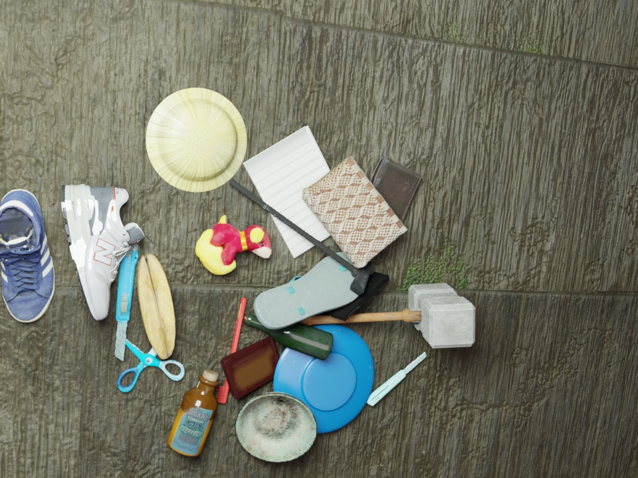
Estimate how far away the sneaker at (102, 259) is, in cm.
104.2
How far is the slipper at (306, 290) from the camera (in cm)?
114.8
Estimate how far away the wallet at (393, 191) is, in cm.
120.1
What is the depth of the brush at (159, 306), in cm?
110.1
